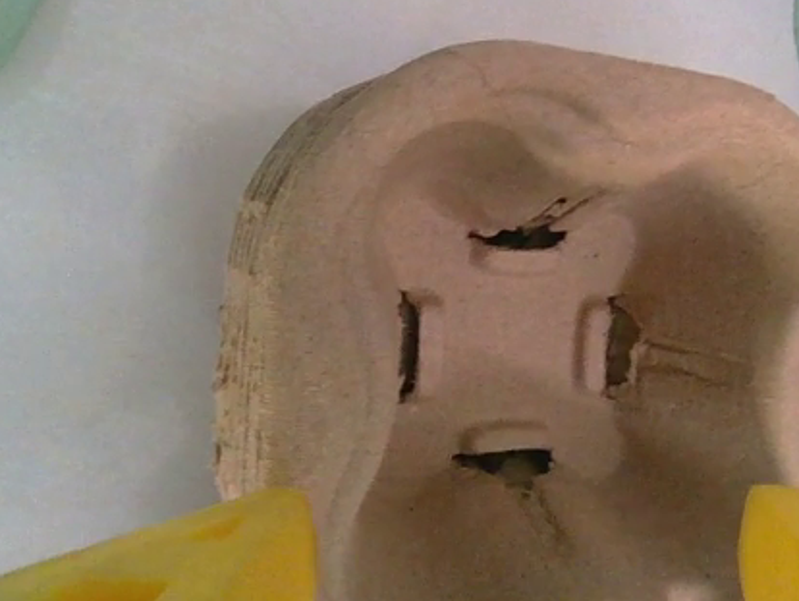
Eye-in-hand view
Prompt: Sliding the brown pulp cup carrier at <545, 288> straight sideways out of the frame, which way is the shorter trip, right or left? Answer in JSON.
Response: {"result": "right"}

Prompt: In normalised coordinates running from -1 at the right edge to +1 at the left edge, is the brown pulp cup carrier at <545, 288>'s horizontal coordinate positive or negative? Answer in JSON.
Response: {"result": "negative"}

